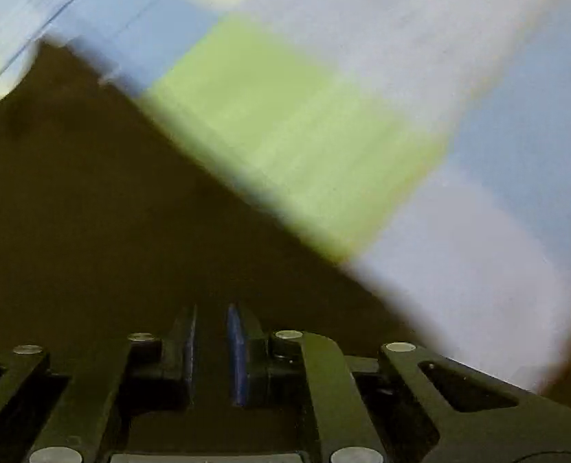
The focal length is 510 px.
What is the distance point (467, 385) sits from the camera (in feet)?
0.275

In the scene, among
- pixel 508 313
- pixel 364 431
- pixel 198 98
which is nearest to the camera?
pixel 364 431

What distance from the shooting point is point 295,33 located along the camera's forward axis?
0.277 m

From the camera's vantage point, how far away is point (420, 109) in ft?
0.779

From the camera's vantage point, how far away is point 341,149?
0.790 feet

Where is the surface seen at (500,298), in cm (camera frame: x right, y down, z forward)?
(8.6, 2.7, 19.6)

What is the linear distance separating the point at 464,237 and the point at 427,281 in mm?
24

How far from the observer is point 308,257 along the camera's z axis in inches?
8.81

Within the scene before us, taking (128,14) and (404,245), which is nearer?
(404,245)

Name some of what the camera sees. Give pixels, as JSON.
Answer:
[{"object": "garment", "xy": [70, 209]}]

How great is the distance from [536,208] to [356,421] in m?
0.168

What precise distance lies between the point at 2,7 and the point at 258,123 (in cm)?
30.8

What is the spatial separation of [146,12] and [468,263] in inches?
10.11

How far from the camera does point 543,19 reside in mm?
236

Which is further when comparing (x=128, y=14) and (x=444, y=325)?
(x=128, y=14)

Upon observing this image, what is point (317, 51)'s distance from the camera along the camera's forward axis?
26.8 centimetres

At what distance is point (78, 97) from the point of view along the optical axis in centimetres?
30.1

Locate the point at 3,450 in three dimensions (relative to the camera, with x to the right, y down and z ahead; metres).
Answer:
(-0.038, 0.032, 0.062)
